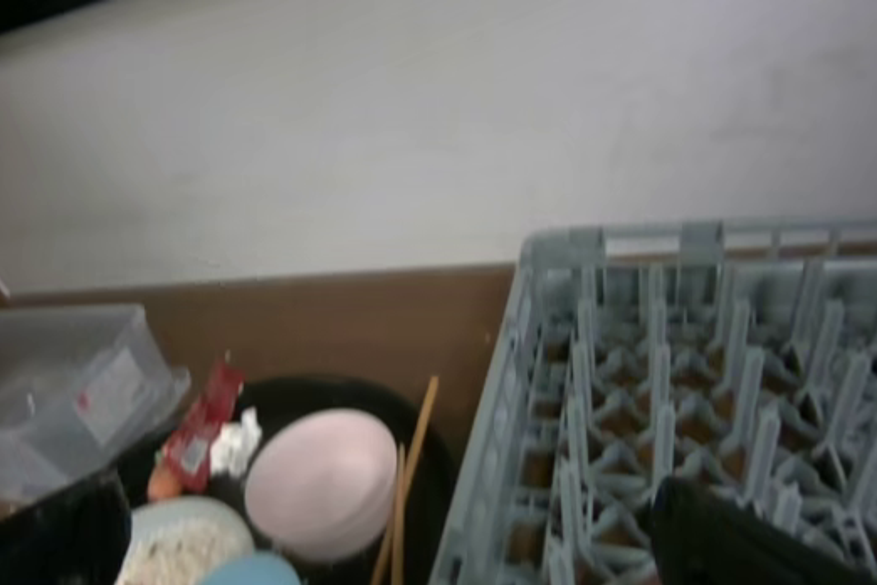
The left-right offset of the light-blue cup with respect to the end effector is seven centimetres left.
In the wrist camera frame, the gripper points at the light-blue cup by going down.
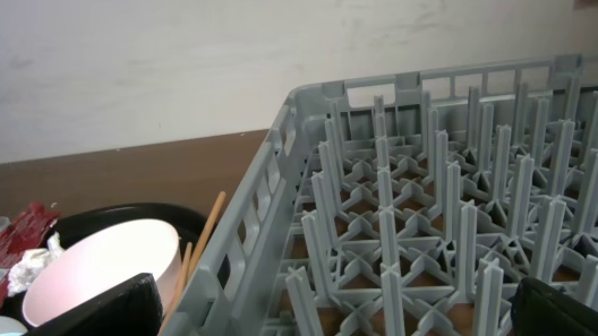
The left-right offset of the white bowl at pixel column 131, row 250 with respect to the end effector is nineteen centimetres left.
